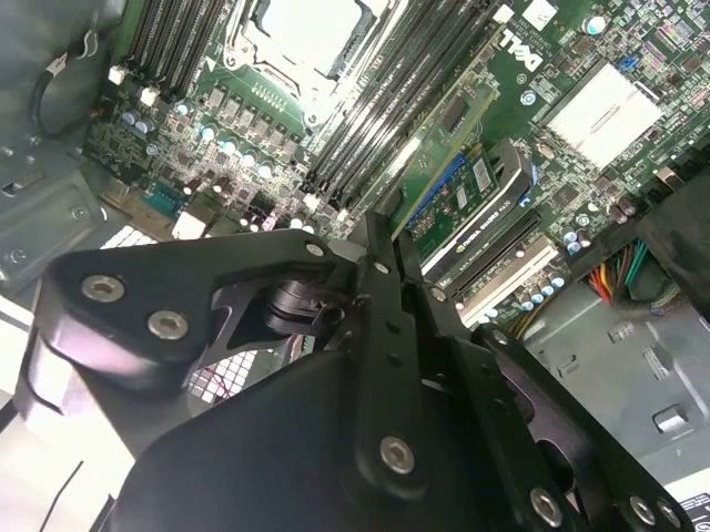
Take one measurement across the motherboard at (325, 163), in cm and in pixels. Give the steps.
Physical span ≈ 37.6 cm
Edge pixels: (99, 163), (700, 163)
Apparent span = 700 − 99 = 601 px
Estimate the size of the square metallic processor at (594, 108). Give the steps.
Physical span ≈ 4.6 cm
Edge pixels: (572, 88), (632, 143)
Apparent span = √((632 − 572)² + (143 − 88)²) = 81 px
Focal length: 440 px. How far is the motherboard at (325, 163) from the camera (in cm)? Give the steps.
Depth = focal length × physical span / apparent span = 440 × 37.6 / 601 = 27.5 cm
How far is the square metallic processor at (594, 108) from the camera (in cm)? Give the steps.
Depth = focal length × physical span / apparent span = 440 × 4.6 / 81 = 25.0 cm
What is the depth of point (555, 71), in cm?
23.5
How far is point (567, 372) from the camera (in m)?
0.271
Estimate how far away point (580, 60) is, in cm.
23.1
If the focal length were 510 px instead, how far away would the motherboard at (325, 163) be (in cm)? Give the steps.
Depth = focal length × physical span / apparent span = 510 × 37.6 / 601 = 31.9 cm
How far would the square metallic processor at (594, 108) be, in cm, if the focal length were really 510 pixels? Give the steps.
Depth = focal length × physical span / apparent span = 510 × 4.6 / 81 = 29.0 cm
